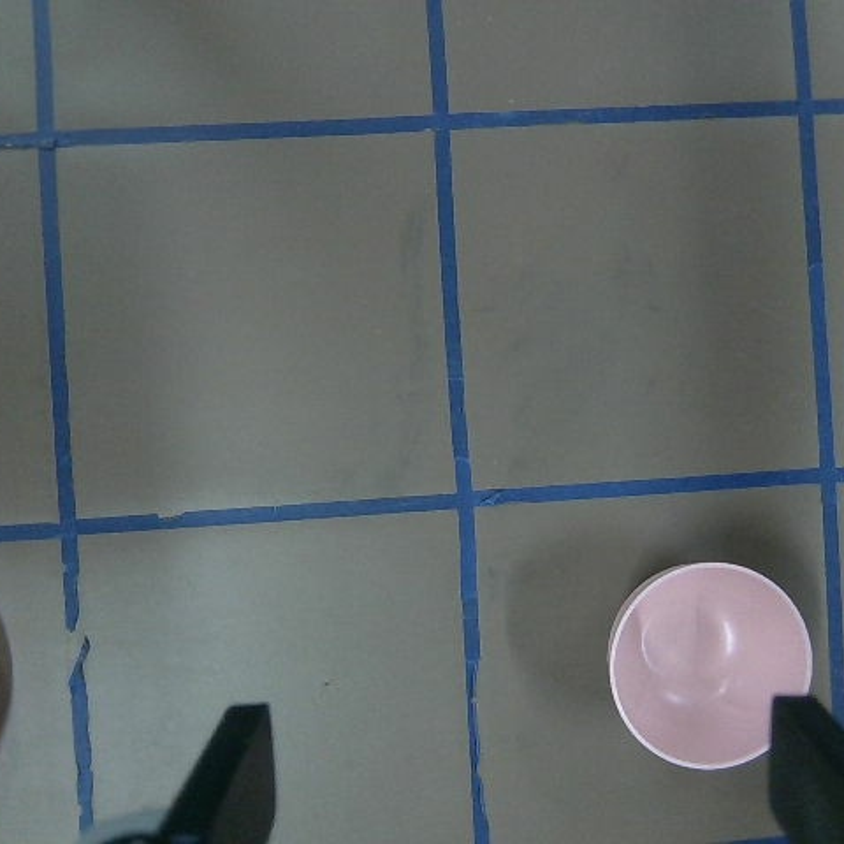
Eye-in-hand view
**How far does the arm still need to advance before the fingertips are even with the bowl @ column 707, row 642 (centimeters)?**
35.1cm

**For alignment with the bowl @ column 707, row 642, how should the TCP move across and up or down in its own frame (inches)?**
right by 5.7in / down by 4.6in

